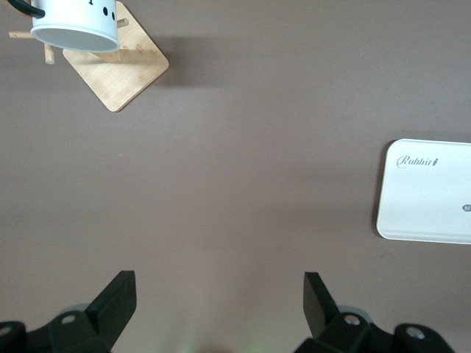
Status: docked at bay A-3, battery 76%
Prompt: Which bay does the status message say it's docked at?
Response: Bay A-3

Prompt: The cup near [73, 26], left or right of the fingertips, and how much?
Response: Maybe 16.7 cm to the left.

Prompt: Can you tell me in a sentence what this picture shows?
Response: A robot gripper's two dark fingers reach over a plain greyish surface with a white mug by a wooden stand and a flat white item with writing on it.

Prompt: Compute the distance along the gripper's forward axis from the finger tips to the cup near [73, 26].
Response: About 15.9 cm, forward only.

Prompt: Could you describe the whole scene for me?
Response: A plain grey-brown surface fills most of the view, with two black gripper fingers coming in from the bottom. At the top left, a white mug with a dark handle is by a wooden stand with a square base and pegs. On the right, a flat white object with rounded corners and dark lettering is partly cut off by the edge of the picture.

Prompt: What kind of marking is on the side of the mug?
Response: Small black marks, including dots

